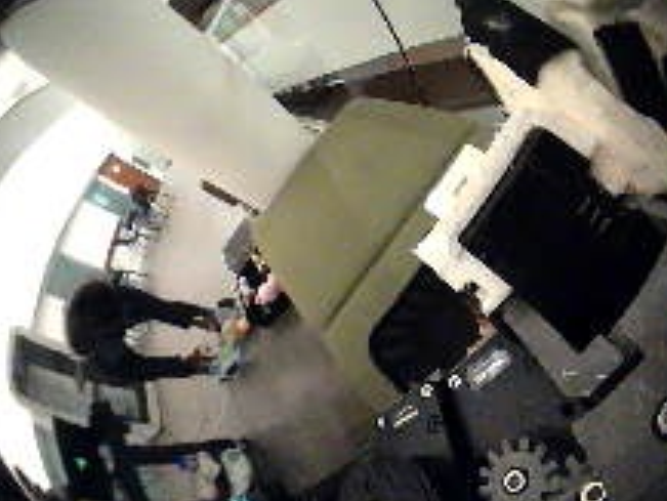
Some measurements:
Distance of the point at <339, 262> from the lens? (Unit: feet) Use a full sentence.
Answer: The depth of the point at <339, 262> is 2.2 ft.
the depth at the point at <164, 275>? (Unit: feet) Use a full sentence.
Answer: The image puts the point at <164, 275> at a depth of 11.9 ft.
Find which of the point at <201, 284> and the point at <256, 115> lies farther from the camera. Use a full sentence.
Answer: Given the point at <201, 284> and the point at <256, 115>, the farther one from the lens is the point at <201, 284>.
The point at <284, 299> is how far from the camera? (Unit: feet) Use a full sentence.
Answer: The distance between the lens and the point at <284, 299> is 4.6 ft.
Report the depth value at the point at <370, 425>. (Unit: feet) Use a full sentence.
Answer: Judging by eye, the point at <370, 425> is 3.0 ft from the camera.
